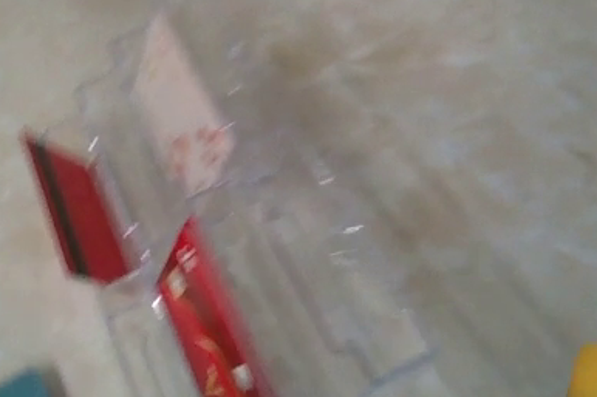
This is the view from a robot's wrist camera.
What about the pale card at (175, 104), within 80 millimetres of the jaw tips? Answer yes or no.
no
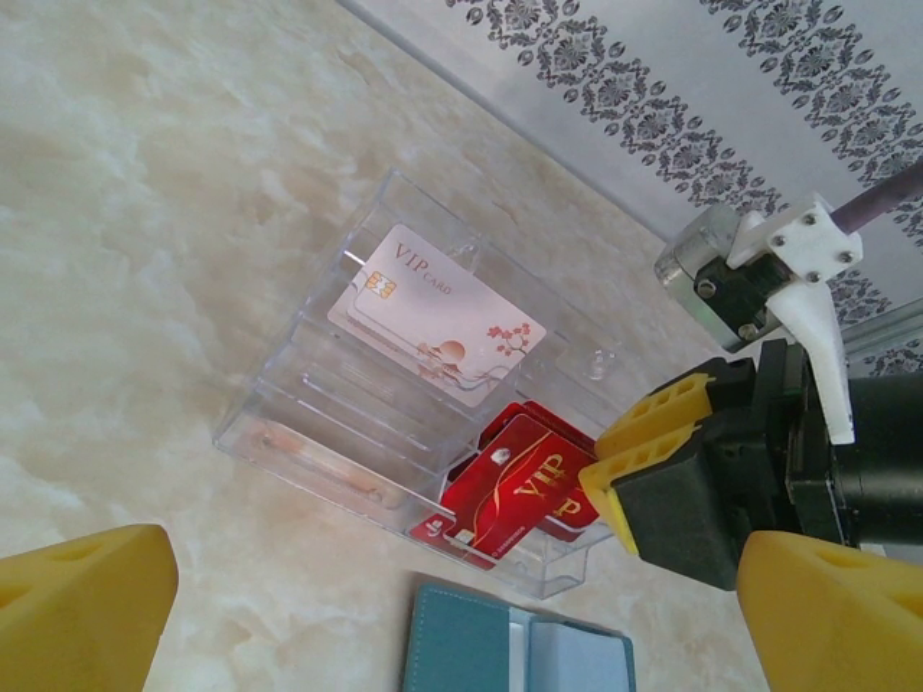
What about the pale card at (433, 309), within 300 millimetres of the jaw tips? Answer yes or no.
yes
